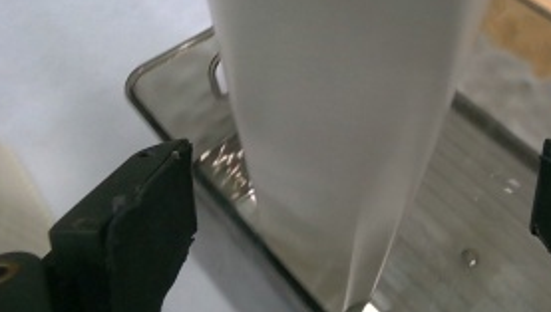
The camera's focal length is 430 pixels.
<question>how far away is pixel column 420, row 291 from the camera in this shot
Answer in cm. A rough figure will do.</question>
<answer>19 centimetres.</answer>
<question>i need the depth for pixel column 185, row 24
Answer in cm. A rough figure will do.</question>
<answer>29 centimetres.</answer>
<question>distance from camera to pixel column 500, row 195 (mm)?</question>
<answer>207 millimetres.</answer>
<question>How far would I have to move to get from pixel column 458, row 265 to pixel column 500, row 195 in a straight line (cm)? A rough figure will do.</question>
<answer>4 centimetres.</answer>
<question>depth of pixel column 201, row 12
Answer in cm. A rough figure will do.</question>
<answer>29 centimetres.</answer>
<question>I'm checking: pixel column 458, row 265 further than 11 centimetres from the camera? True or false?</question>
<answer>True.</answer>
